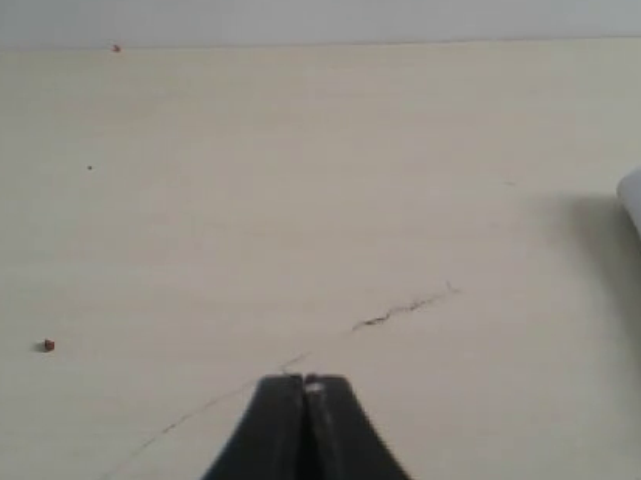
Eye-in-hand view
Let me check the distance from the spot at pixel <230, 202> to the thin dark scratch @ <404, 308>. Report lengths in cm. Answer: 14.2 cm
Guess how far the spot at pixel <458, 445> is from the lens. Report lengths in cm. Answer: 32.0 cm
Compute the depth of the thin dark scratch @ <404, 308> in camera coordinates. Report lengths in cm. Answer: 38.9 cm
What distance is the spot at pixel <435, 162> from the camera at (cm)? Answer: 50.1 cm
how far away is the spot at pixel <230, 202> from the camera in this shot
Report lengths in cm. Answer: 47.3 cm
I need to know: is the spot at pixel <523, 67> nearer the camera than the spot at pixel <550, 165> is? Answer: no
Could you check which is nearer to the camera, the spot at pixel <348, 418> or the spot at pixel <581, 157>? Answer: the spot at pixel <348, 418>
how far the spot at pixel <348, 418> from the spot at pixel <435, 162>
Report lengths in cm. Answer: 41.4 cm
